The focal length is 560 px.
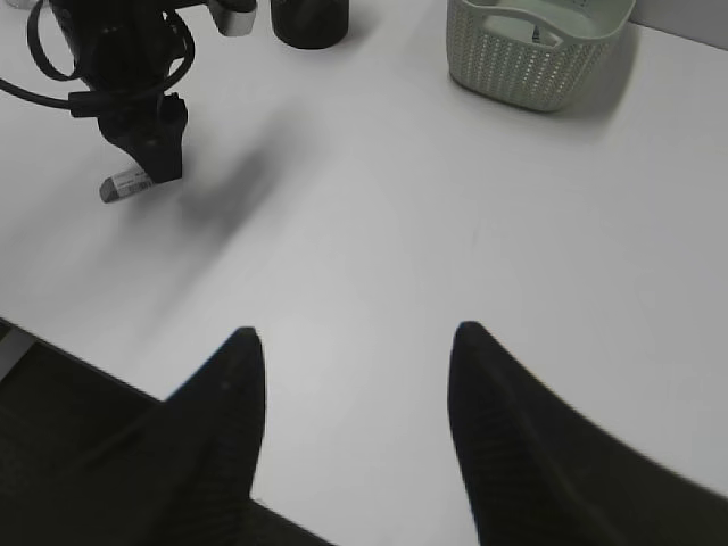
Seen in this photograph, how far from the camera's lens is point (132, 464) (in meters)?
0.070

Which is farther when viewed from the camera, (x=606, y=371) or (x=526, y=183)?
(x=526, y=183)

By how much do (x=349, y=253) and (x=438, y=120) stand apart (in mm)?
166

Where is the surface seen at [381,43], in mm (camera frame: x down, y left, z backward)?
(-209, -16, -561)

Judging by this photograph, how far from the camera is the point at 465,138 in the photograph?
49.2 cm

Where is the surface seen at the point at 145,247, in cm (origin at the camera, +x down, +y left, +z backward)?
(-0.4, 16.3, -41.4)

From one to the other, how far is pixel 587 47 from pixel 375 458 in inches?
13.72

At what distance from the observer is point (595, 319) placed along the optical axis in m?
0.395

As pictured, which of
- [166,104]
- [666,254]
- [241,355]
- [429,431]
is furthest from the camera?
[666,254]

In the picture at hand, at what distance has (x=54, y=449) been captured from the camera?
101.4 cm

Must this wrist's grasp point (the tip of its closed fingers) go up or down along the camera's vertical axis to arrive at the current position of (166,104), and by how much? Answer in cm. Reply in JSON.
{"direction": "up", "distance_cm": 12.6}

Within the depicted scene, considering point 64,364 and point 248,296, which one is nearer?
point 248,296

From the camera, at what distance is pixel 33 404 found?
105.6 cm

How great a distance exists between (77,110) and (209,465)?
319 mm

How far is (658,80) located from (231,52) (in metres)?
0.414

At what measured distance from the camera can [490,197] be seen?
1.491 feet

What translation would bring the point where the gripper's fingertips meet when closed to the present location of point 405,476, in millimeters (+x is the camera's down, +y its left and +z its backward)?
(107, -24, -211)

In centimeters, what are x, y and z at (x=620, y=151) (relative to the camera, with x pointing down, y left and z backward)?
(-8.8, -22.2, -49.0)

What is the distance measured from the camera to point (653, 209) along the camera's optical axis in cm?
45.4

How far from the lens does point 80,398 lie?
1.066m

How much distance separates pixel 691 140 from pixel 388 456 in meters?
0.390

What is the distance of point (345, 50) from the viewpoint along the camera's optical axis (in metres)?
0.553

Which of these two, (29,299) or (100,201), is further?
(100,201)

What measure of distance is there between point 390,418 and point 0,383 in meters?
1.025

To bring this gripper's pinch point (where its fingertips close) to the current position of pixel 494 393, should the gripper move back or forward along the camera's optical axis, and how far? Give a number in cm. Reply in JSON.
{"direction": "back", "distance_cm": 3.0}

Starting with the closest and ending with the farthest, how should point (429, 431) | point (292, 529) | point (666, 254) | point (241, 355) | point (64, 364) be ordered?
point (241, 355), point (292, 529), point (429, 431), point (666, 254), point (64, 364)

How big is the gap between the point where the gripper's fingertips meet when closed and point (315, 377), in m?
0.250
